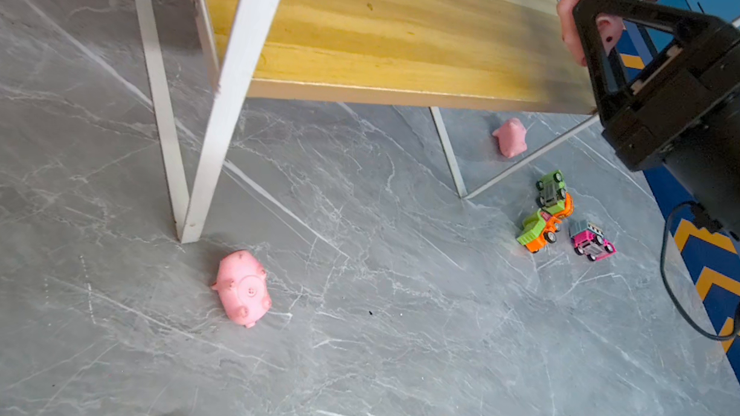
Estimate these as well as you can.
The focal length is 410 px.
Question: Report the depth value at the pink pig seen at (247,303). Tell me briefly.
Answer: Roughly 265 mm from the viewpoint.

Question: Length of the pink pig seen at (247,303) (longest side)? Tell me briefly.
Answer: 44 mm end to end.

